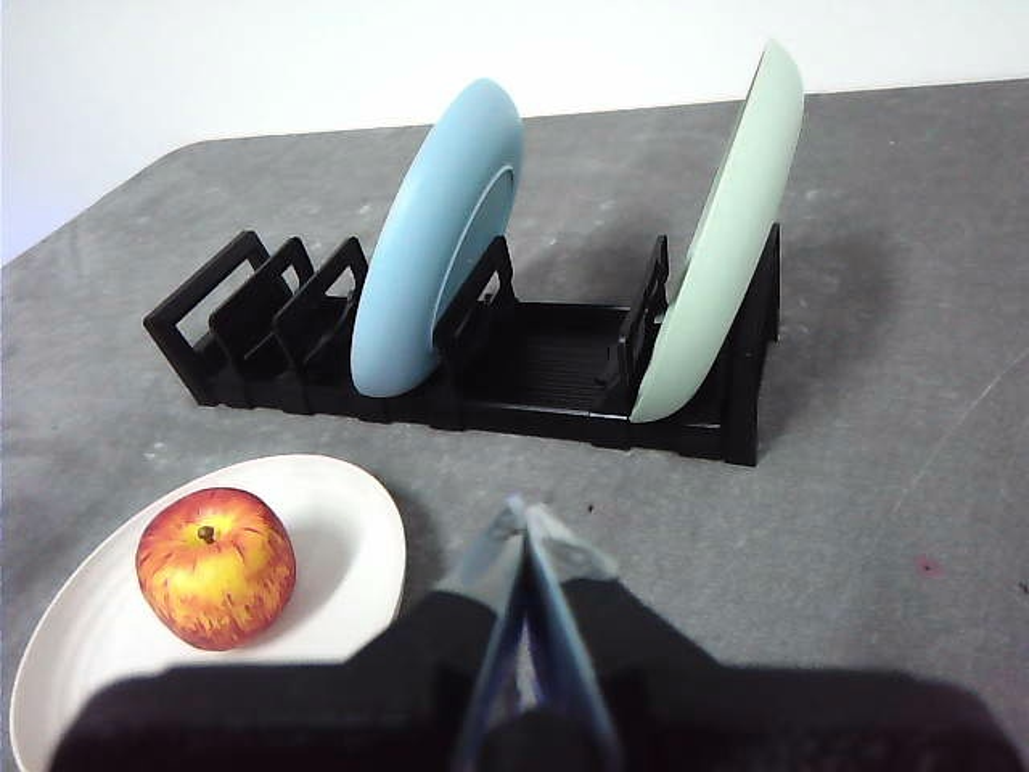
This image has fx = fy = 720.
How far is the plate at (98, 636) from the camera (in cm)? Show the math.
Actual size ≈ 19.7 cm
Edge pixels: (21, 662), (398, 520)
Size in pixels = √((398 − 21)² + (662 − 520)²) = 403 px
Depth = focal length × actual size / size in pixels = 720 × 19.7 / 403 = 35.2 cm
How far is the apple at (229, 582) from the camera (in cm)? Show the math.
Actual size ≈ 7.6 cm
Edge pixels: (170, 504), (263, 627)
Size in pixels = √((263 − 170)² + (627 − 504)²) = 154 px
Depth = focal length × actual size / size in pixels = 720 × 7.6 / 154 = 35.5 cm
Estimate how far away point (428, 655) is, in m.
0.080
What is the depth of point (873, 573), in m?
0.328
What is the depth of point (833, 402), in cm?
40.7
